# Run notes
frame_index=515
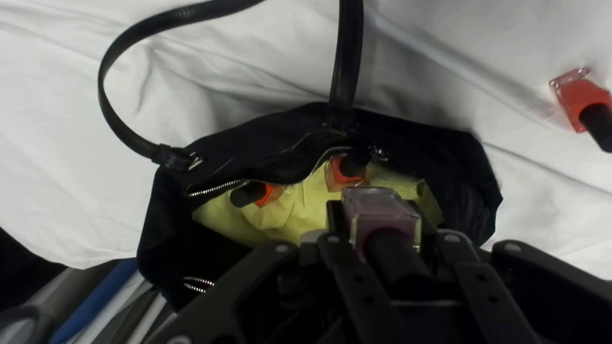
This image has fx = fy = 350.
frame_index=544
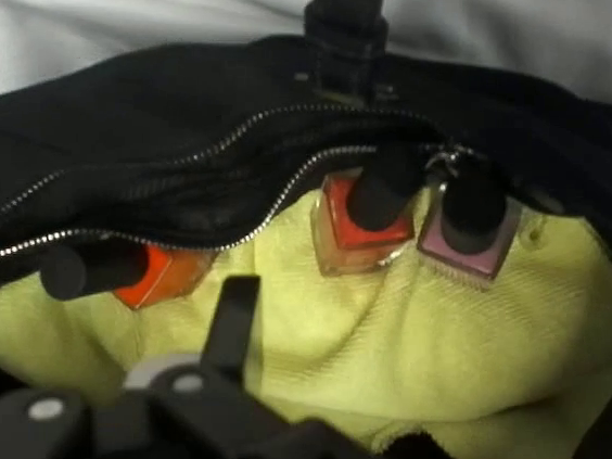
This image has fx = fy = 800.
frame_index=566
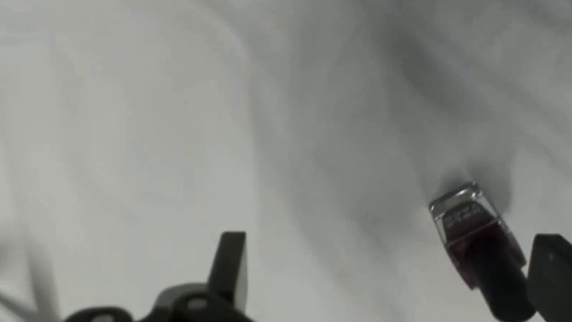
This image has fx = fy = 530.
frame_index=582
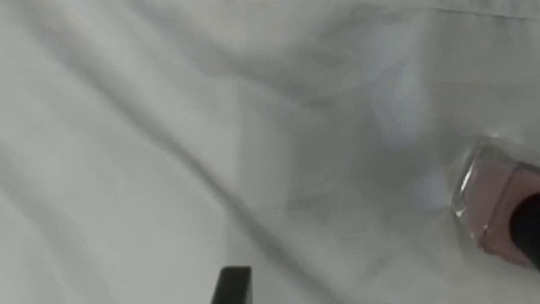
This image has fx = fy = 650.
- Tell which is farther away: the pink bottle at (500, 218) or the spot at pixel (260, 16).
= spot at pixel (260, 16)
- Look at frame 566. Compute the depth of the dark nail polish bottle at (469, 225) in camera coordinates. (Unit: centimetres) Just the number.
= 22.5
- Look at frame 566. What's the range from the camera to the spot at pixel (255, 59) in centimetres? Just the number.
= 24.8
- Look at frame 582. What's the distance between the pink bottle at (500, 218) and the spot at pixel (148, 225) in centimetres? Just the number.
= 11.8
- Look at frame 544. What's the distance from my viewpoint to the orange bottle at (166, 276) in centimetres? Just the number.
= 26.7
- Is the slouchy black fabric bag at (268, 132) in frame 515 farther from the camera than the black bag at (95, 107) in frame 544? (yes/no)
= Yes.
